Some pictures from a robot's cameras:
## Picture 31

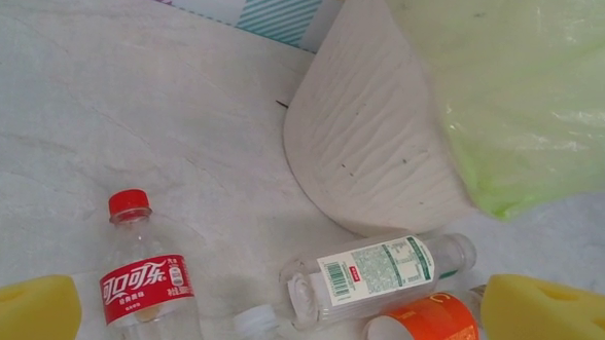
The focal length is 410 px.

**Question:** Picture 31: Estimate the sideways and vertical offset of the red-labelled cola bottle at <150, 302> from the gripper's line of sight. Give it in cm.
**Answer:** Left by 8.3 centimeters, then down by 13.7 centimeters.

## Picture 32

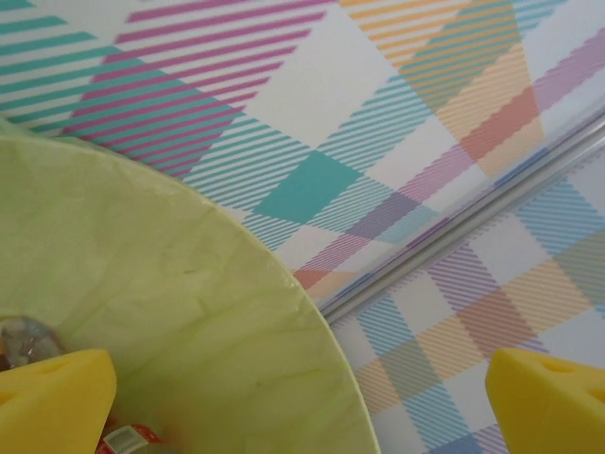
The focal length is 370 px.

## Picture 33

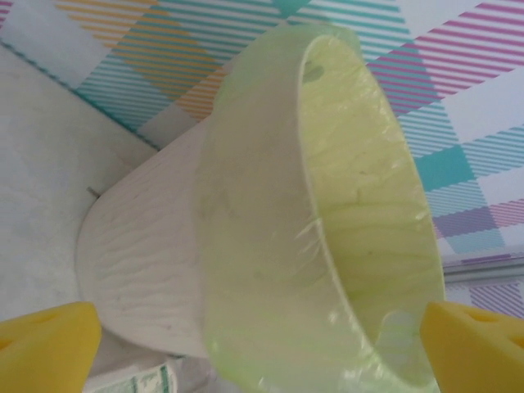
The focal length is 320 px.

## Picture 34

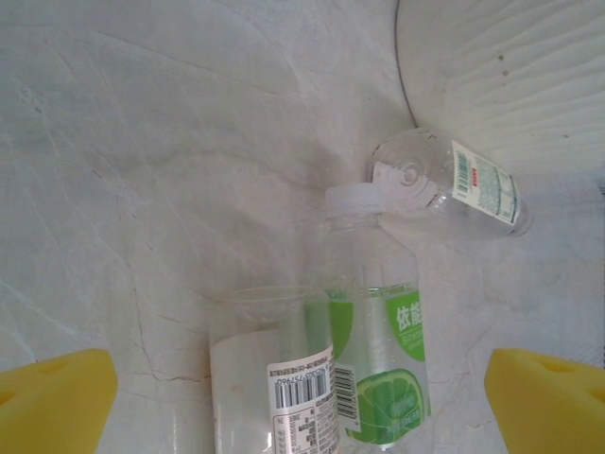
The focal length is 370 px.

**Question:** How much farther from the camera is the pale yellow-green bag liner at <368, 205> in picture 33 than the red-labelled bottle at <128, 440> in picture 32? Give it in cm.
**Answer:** 11.2 centimeters.

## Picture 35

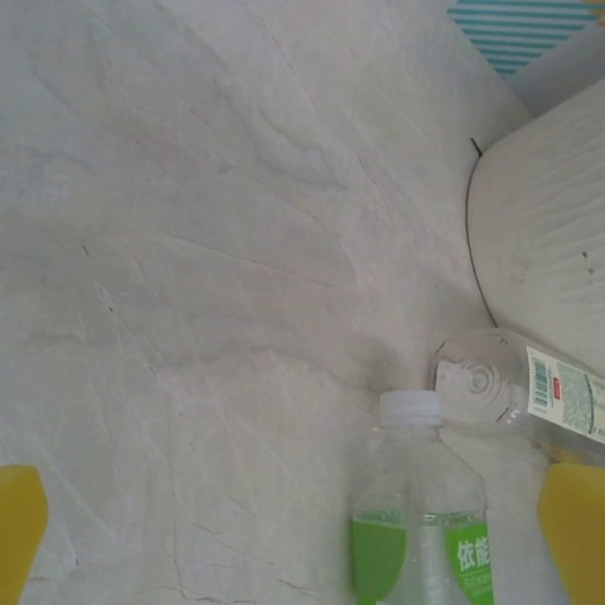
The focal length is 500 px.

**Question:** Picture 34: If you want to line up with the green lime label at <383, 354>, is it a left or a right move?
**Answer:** Right.

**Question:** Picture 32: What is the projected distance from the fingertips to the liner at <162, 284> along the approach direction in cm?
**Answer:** 15.0 centimeters.

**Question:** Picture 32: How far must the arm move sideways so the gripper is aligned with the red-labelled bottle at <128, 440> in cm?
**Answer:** Left by 12.4 centimeters.

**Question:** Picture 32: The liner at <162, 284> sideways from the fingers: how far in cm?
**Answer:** Left by 9.6 centimeters.

